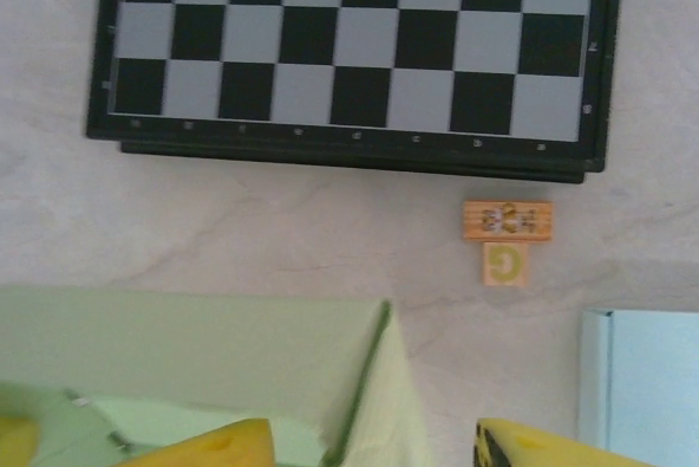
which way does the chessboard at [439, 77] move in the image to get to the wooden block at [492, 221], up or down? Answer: down
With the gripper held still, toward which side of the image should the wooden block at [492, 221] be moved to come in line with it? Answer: left
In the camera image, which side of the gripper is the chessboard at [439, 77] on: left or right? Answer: right
